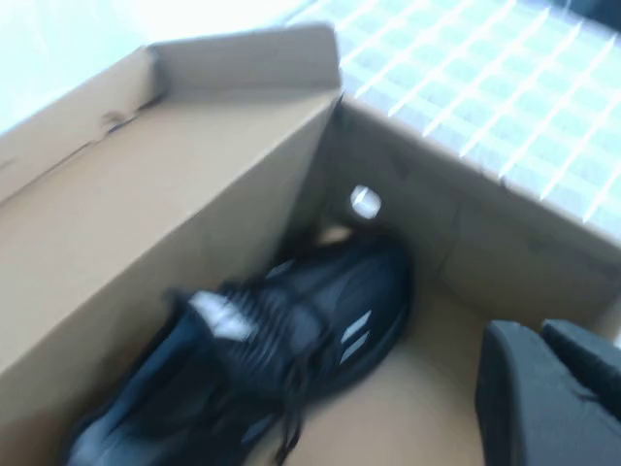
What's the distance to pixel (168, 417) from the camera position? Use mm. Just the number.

306

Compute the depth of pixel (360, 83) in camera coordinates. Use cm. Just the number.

60.3

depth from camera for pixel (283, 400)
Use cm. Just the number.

32.7

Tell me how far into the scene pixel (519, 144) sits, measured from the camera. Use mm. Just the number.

554

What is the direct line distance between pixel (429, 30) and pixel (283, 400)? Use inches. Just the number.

19.3

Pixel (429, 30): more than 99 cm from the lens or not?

nope

